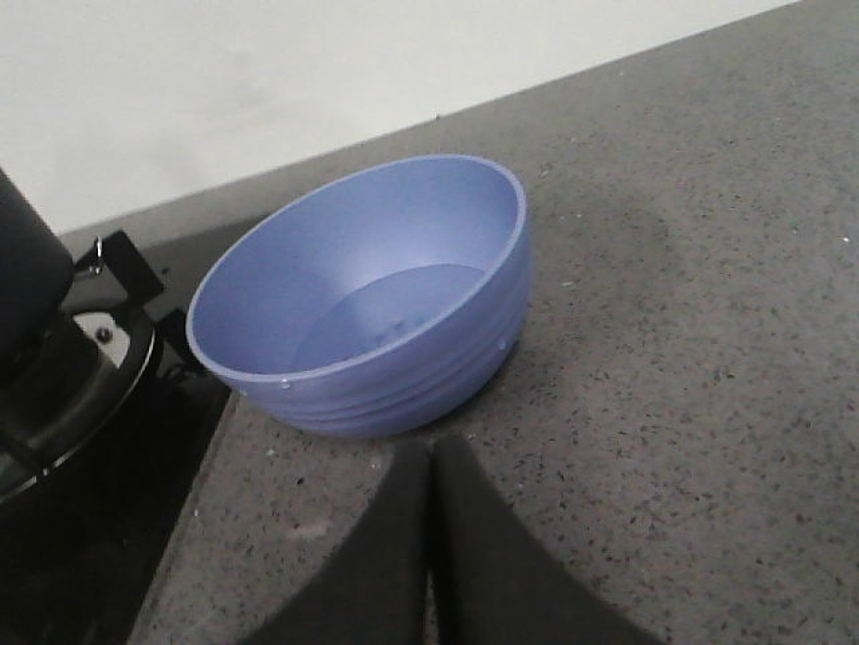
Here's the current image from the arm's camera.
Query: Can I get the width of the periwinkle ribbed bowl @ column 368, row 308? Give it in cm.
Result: 12 cm, roughly.
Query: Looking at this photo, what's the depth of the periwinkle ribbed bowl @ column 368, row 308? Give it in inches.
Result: Roughly 13 in.
